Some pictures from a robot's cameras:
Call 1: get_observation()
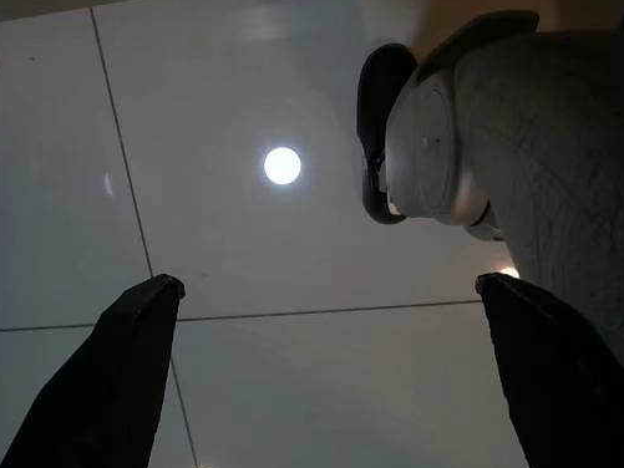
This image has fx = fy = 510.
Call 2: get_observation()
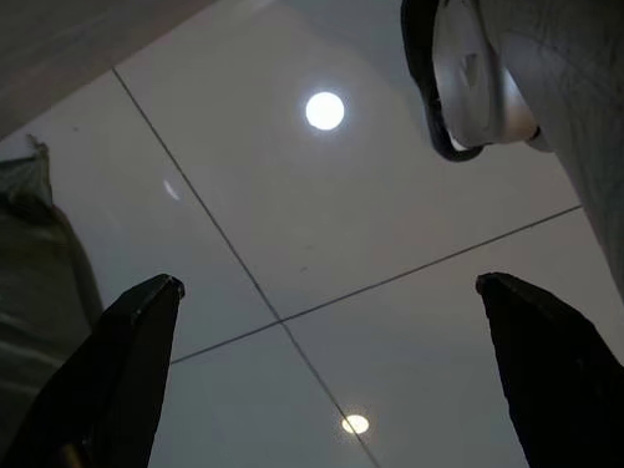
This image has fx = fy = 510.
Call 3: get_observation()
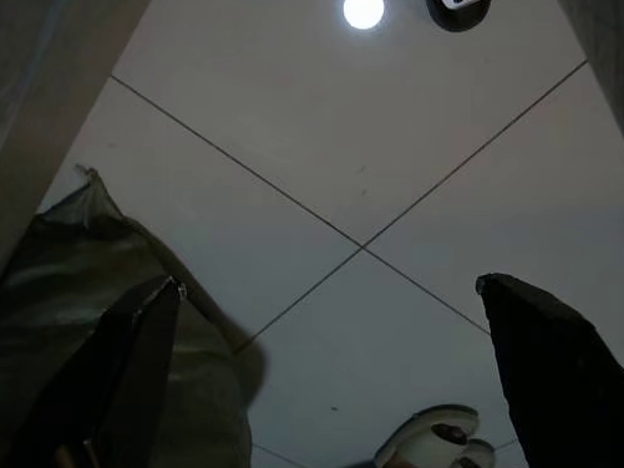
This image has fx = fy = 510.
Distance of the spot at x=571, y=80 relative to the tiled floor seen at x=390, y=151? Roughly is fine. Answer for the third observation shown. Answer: 216 millimeters
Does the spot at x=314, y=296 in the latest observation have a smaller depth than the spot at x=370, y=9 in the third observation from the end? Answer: nope
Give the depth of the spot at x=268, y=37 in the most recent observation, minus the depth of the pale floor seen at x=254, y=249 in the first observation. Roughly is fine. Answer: -123 millimeters
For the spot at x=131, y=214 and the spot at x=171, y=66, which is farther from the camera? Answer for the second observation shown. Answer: the spot at x=131, y=214
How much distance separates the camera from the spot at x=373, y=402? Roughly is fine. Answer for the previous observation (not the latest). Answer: 803 millimeters
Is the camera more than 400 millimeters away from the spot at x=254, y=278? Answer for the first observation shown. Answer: yep
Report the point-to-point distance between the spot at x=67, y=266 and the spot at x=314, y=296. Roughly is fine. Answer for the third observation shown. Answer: 366 millimeters
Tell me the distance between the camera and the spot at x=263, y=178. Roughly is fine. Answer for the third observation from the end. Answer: 633 millimeters
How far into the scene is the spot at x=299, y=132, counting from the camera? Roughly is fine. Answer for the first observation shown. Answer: 608 millimeters
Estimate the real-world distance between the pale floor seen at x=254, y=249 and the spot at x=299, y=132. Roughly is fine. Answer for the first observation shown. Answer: 168 millimeters
